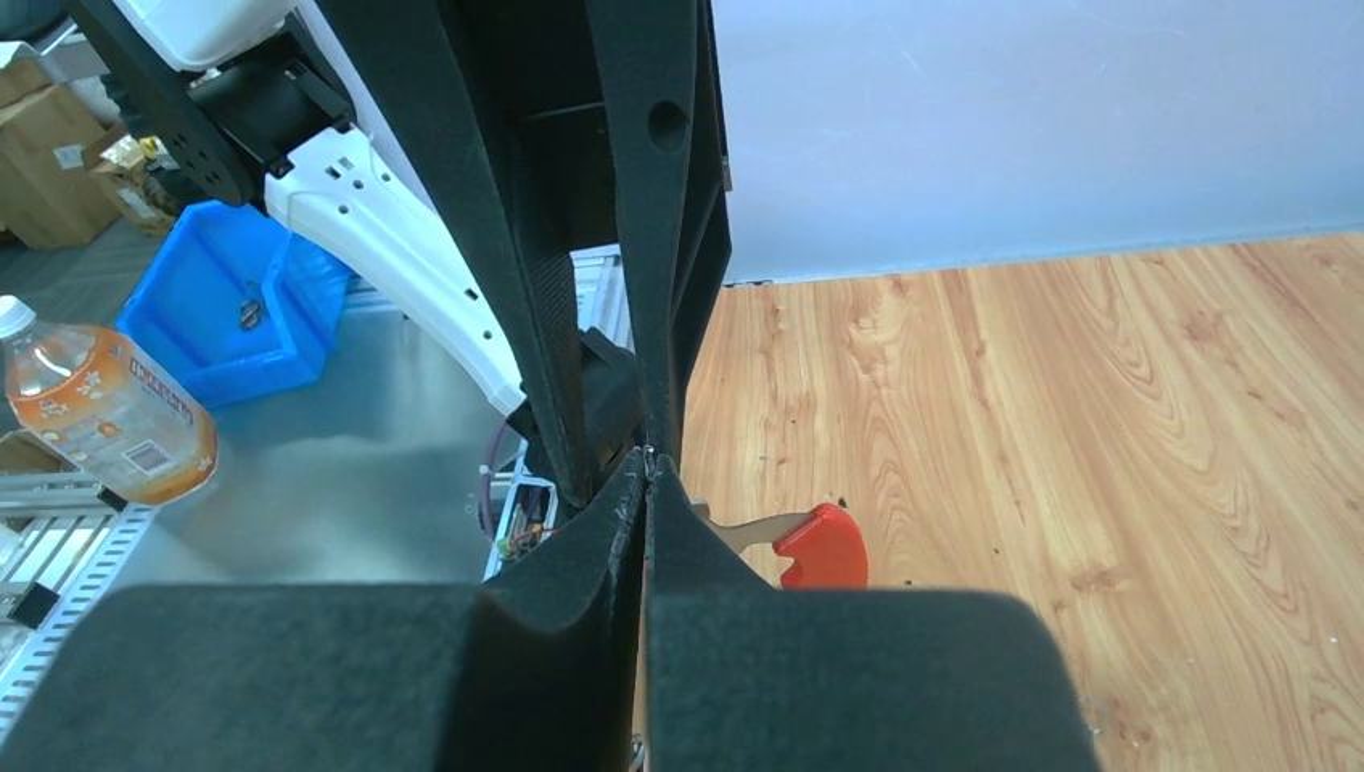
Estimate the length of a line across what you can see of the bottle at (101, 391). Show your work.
Real size ≈ 10.2 cm
Edge pixels: (59, 454), (134, 344)
Apparent size = √((134 − 59)² + (454 − 344)²) = 133 px
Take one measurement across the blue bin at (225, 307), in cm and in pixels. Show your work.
Real size ≈ 20.2 cm
Edge pixels: (153, 259), (324, 364)
Apparent size = √((324 − 153)² + (364 − 259)²) = 201 px
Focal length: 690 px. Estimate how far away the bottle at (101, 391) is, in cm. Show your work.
Distance from the camera = focal length × real size ÷ apparent size = 690 × 10.2 ÷ 133 = 52.9 cm
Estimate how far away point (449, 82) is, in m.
0.13
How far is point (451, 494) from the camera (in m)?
0.57
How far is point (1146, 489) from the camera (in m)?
0.47
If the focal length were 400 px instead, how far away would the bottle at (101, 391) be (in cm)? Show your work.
Distance from the camera = focal length × real size ÷ apparent size = 400 × 10.2 ÷ 133 = 30.7 cm
